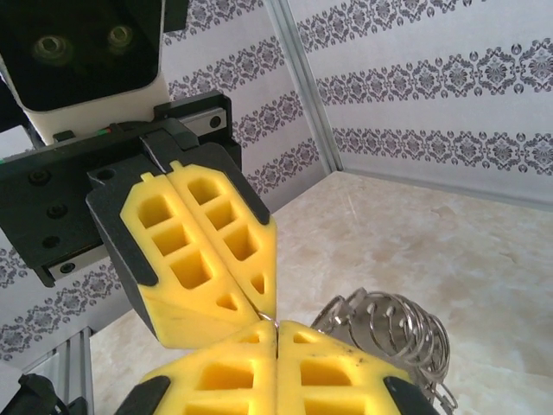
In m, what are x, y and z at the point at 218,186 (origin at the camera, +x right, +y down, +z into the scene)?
(-0.021, -0.009, 0.122)

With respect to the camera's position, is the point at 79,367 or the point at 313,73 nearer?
the point at 79,367

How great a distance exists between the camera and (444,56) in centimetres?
55.8

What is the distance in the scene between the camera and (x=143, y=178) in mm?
114

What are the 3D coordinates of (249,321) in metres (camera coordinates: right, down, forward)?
(-0.008, 0.033, 0.101)

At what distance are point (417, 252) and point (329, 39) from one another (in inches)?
19.54

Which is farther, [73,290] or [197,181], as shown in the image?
[73,290]

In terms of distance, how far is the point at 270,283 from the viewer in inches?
4.27

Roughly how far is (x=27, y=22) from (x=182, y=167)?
0.06m

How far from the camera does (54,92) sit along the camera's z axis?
10.3cm

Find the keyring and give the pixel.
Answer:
(389, 324)

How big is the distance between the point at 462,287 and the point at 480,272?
0.04m

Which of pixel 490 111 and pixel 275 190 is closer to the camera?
pixel 490 111

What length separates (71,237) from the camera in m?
0.13

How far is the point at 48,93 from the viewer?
0.338 ft

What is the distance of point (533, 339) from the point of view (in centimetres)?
36.4

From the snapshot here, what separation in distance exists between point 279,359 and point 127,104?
10.9 centimetres

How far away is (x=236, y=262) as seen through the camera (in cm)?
10.8
